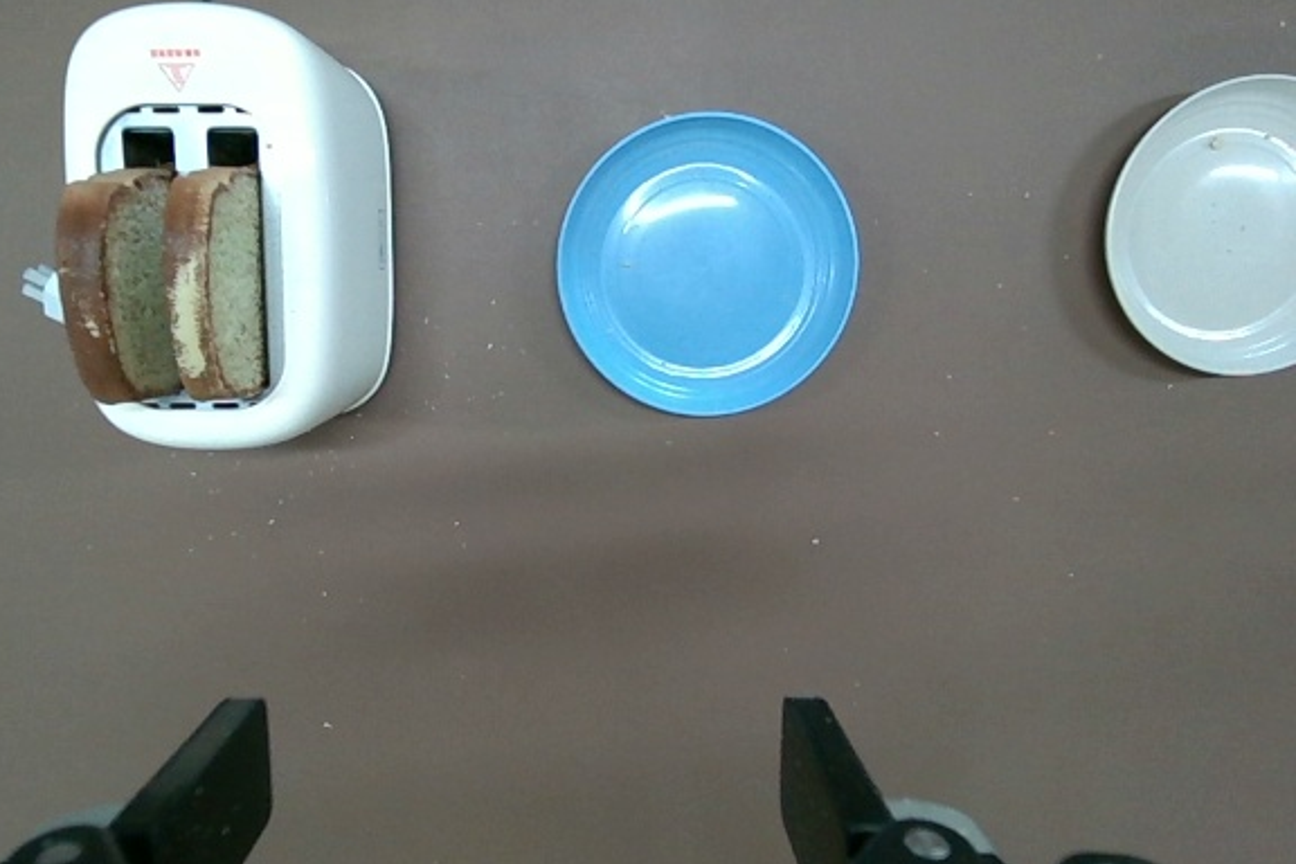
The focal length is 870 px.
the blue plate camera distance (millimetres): 590
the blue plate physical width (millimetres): 197
